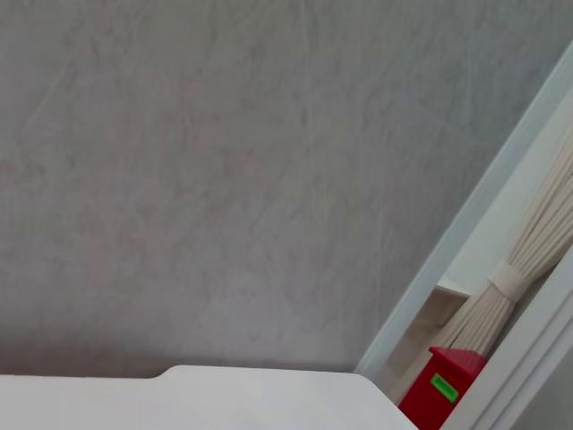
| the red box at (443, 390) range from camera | 168 cm |
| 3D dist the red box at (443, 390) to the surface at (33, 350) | 144 cm |
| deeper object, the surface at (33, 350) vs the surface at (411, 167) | The surface at (411, 167) |
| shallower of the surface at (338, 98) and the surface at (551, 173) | The surface at (338, 98) |
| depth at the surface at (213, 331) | 63 cm |
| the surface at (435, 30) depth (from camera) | 58 cm |
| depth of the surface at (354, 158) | 62 cm |
